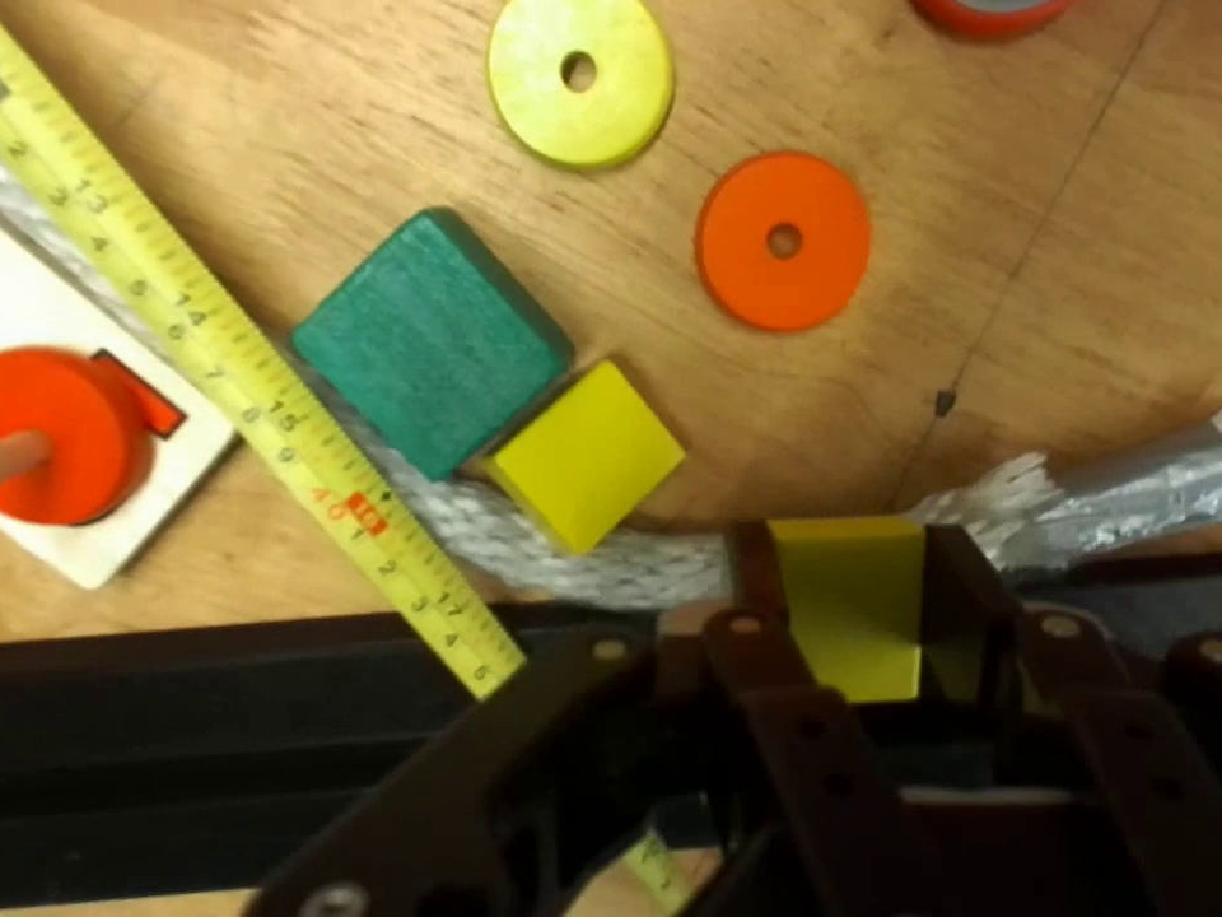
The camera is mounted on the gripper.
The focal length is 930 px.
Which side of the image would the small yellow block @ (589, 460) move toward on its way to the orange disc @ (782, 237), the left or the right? right
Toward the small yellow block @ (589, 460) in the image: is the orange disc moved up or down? down
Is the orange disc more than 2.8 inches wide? no
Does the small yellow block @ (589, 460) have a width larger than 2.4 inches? no
